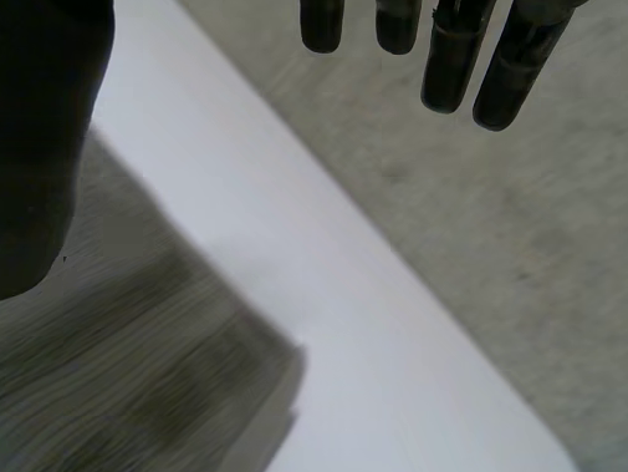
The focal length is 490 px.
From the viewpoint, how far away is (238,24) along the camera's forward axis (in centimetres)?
67.3

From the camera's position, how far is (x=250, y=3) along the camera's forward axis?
0.66 m

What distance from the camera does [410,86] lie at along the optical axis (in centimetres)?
60.7

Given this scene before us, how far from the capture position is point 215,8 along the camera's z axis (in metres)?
0.68

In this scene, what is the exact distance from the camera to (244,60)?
68.1cm

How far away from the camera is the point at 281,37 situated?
2.147ft
